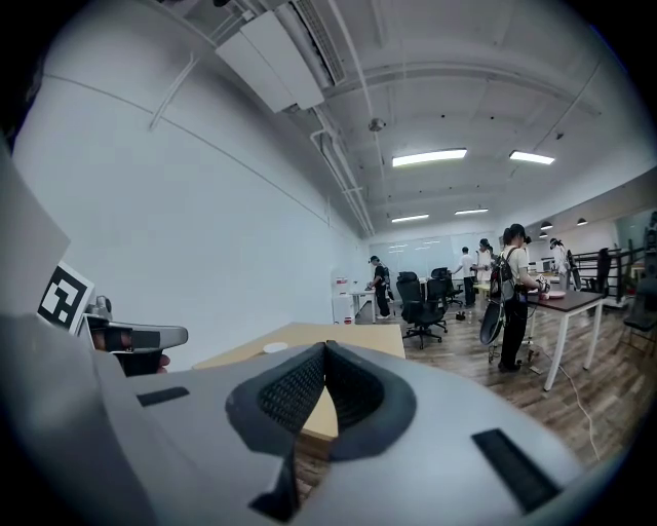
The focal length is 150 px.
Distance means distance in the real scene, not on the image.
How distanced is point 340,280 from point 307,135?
7.550 ft

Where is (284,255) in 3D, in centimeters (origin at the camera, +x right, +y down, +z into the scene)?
(-42.5, -10.0, 148.8)

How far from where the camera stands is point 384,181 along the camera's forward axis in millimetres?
2721

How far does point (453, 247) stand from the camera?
169.49 inches

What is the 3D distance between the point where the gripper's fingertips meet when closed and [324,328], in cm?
121.7

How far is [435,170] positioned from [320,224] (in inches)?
132.20

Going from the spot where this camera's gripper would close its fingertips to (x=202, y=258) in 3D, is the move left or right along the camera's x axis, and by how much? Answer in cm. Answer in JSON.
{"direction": "left", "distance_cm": 71.4}

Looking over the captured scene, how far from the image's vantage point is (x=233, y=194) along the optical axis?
96.1cm

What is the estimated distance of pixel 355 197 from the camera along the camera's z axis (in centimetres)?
319.1

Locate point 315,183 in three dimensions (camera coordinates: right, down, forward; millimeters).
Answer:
(-205, -1347, 2362)

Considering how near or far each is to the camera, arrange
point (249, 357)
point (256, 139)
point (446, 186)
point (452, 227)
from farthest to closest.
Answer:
point (452, 227) → point (446, 186) → point (256, 139) → point (249, 357)

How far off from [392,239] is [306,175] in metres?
3.961

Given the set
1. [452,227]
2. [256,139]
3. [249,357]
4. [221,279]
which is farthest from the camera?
[452,227]

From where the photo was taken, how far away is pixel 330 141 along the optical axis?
160.5cm

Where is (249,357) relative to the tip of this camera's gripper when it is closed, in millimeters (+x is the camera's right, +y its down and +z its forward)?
(-437, 467, 647)

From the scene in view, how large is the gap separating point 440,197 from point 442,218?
0.816 m

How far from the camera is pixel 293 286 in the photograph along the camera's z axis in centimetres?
156.6

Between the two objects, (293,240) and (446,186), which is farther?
(446,186)

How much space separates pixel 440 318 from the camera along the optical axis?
1.995 meters

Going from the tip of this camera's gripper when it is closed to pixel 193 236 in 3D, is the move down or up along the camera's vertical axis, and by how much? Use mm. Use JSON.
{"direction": "up", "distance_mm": 214}

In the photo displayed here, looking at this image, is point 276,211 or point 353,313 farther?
point 353,313

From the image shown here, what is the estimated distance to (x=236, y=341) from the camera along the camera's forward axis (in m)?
0.882

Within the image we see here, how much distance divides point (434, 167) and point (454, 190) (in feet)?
5.041

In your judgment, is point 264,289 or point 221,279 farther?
point 264,289

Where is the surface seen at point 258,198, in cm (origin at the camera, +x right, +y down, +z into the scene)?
(-59.3, -56.6, 118.9)

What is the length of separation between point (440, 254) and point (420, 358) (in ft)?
13.275

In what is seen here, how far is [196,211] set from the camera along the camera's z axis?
0.712 meters
